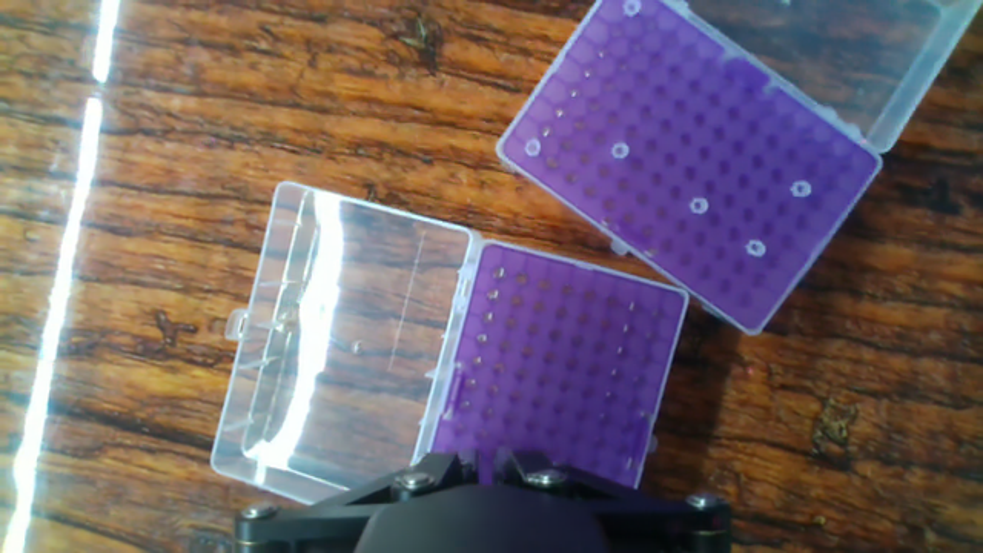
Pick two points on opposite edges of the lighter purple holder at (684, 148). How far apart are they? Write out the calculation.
Physical size ≈ 12.1 cm
Opposite edges: (557, 58), (819, 251)
Size in the image = sqrt((819 - 557)^2 + (251 - 58)^2) = 325 px
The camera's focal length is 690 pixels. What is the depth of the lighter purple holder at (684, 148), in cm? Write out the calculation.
Depth = focal length * physical size / size in the image = 690 * 12.1 / 325 = 25.7 cm
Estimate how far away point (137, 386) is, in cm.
31.1
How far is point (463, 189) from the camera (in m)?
0.306
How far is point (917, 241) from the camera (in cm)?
30.5
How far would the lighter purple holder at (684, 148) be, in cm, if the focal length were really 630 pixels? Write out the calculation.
Depth = focal length * physical size / size in the image = 630 * 12.1 / 325 = 23.5 cm
